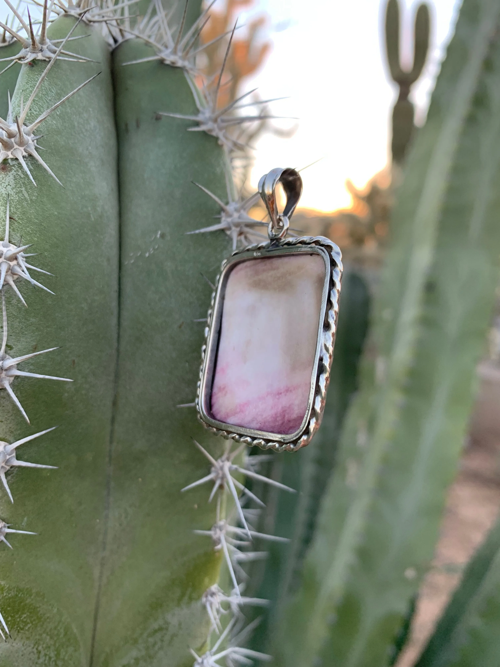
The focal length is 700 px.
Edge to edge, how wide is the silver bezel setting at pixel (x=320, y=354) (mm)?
It's about 23 mm across.
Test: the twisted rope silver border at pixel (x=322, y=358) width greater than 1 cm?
Yes
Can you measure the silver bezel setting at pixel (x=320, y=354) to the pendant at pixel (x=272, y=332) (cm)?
1.3 cm or so.
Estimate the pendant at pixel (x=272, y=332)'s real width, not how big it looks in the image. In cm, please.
roughly 2.4 cm
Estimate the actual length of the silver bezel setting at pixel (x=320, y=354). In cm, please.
I make the silver bezel setting at pixel (x=320, y=354) about 3.8 cm.
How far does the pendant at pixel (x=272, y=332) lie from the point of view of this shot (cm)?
13.0 cm, roughly.
